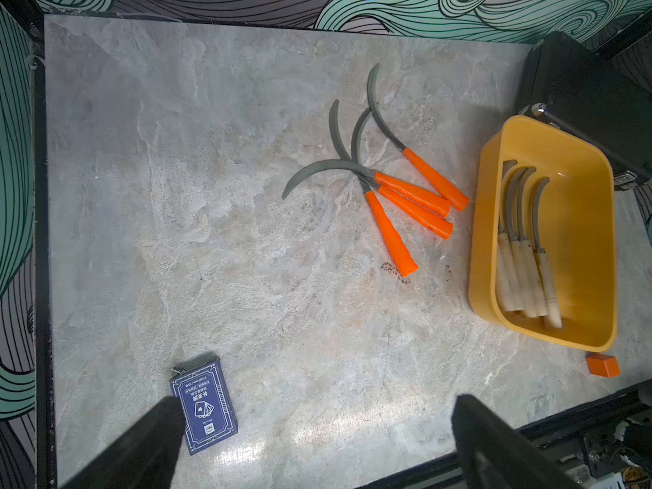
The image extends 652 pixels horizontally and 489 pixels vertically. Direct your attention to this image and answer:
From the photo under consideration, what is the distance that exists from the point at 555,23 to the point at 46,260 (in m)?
1.037

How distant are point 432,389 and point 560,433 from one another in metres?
0.254

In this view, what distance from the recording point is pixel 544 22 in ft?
2.057

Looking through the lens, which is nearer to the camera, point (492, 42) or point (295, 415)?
point (295, 415)

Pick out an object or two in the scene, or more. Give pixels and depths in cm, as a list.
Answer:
- yellow-orange tray (482, 221): 47.7 cm
- marble table (184, 212): 39.3 cm

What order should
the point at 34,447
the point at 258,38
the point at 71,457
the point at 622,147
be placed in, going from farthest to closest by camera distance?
the point at 622,147, the point at 258,38, the point at 34,447, the point at 71,457

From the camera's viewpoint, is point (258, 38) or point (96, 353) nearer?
point (96, 353)

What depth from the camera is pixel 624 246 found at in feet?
1.988

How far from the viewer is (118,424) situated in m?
0.331

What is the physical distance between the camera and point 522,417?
1.561ft

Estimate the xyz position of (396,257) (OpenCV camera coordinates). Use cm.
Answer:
(11.4, 2.0, 45.0)

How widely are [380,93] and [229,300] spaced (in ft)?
1.432

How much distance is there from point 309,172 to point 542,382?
53.8 centimetres

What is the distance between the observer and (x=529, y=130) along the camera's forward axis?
0.514m

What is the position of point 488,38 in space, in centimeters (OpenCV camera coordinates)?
(36.0, -42.6, 62.9)

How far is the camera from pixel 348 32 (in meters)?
0.528

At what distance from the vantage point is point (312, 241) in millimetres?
435

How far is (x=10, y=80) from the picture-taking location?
0.378 metres
